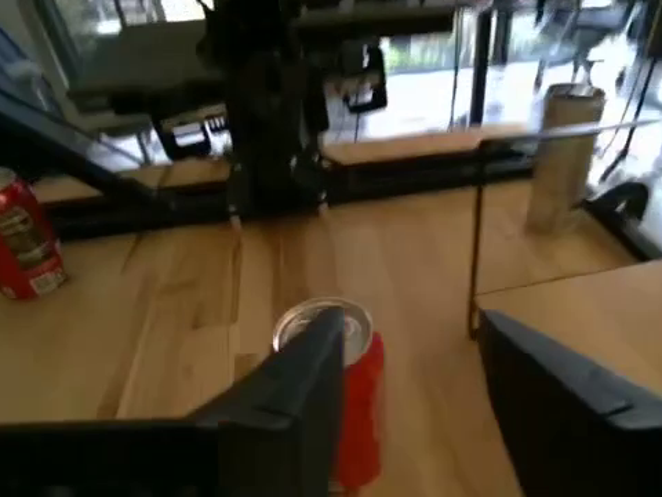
estimated depth of the spot at pixel x=646, y=79 ... 281 cm
distance from camera to the spot at pixel x=87, y=378 ... 40 cm
more distant: the spot at pixel x=473, y=461 or the spot at pixel x=568, y=425 ... the spot at pixel x=473, y=461
the spot at pixel x=334, y=435 z distance from camera ... 9 cm
the spot at pixel x=568, y=425–the spot at pixel x=334, y=435 distance ... 4 cm
